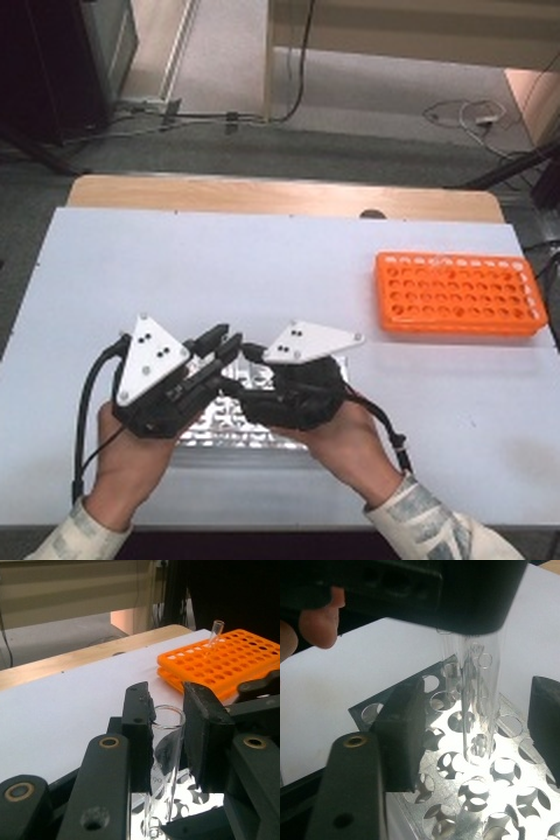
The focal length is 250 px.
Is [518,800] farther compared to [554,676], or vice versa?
[554,676]

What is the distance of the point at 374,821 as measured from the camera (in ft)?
0.169

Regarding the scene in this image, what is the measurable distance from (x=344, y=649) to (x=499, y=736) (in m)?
0.280

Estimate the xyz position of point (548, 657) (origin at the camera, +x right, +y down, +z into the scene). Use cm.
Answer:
(16.1, -5.3, 29.5)

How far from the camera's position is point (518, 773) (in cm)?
14.2

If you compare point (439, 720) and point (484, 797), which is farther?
point (439, 720)

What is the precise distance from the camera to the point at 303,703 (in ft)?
1.042

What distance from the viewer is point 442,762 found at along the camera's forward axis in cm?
15.7

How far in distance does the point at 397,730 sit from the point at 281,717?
0.897ft

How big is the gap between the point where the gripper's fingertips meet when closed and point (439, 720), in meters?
0.070

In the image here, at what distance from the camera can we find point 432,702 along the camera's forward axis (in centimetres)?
18.9

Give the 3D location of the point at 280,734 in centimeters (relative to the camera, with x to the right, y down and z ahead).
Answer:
(-14.6, 3.7, 29.4)

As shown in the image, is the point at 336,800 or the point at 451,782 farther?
the point at 451,782

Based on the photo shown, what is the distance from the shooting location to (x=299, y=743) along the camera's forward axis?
282 millimetres

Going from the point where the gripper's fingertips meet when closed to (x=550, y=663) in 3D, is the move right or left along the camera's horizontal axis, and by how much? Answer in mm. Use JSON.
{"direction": "right", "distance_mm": 133}

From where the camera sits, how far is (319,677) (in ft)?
1.127

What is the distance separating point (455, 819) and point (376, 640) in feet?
0.969

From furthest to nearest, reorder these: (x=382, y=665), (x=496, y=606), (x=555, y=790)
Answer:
(x=382, y=665)
(x=555, y=790)
(x=496, y=606)

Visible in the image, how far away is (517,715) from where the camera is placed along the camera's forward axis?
6.62 inches

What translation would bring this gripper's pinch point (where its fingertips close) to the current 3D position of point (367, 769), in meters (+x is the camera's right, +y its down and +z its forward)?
(-0.039, 0.009, -0.044)

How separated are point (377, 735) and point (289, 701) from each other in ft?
0.923

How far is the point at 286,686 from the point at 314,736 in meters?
0.098

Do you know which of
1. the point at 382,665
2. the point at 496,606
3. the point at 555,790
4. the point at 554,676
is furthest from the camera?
the point at 382,665

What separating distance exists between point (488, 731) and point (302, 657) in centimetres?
30.6

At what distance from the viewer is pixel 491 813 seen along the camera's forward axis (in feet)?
0.432

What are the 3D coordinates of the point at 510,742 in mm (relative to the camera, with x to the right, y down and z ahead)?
(58, 28, 156)

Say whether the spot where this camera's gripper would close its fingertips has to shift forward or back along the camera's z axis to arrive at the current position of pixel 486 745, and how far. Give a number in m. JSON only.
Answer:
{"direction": "forward", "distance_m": 0.048}
